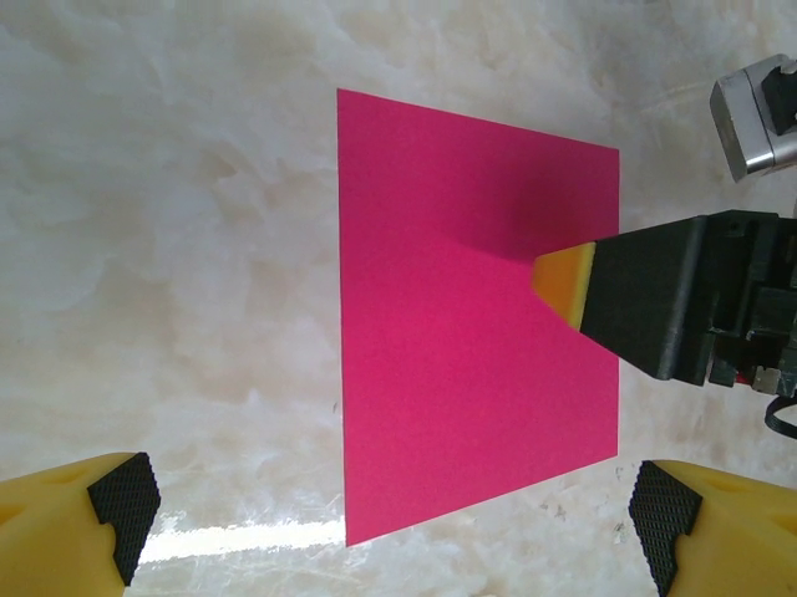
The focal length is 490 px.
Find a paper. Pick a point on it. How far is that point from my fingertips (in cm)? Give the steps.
Where the fingertips would meet: at (394, 481), depth ≈ 9.4 cm
Paper: at (477, 398), depth ≈ 24.1 cm
Ahead = object depth − fingertip depth = 24.1 − 9.4 = 14.7 cm
Right of the fingertips ≈ 4.2 cm
Down from the fingertips ≈ 1.3 cm
Distance = √(ahead² + right² + down²) = √(14.7² + 4.2² + 1.3²) = 15.3 cm
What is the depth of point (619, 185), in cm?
29.9
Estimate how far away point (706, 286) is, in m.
0.171
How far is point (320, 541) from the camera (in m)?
0.199
